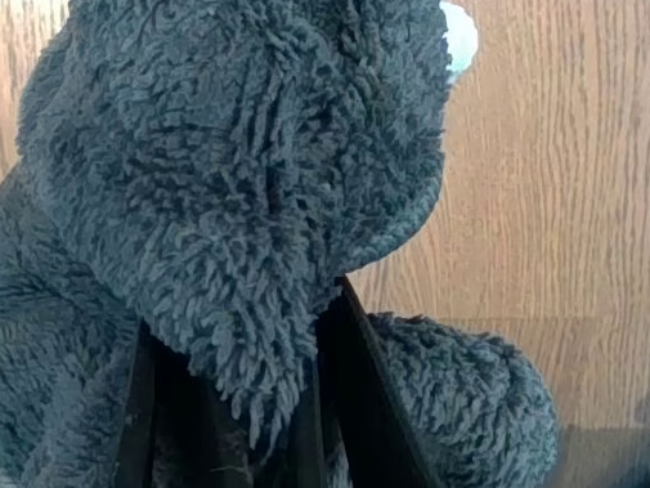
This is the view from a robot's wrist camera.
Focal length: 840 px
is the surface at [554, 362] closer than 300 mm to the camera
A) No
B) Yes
A
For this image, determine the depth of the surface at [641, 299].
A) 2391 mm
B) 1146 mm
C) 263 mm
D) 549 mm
D
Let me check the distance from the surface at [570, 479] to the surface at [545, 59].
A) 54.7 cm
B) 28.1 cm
B
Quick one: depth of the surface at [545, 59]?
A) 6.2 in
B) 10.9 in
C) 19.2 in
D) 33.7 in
C
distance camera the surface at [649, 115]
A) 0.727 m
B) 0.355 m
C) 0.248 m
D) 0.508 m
D
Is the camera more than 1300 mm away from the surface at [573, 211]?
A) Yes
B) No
B
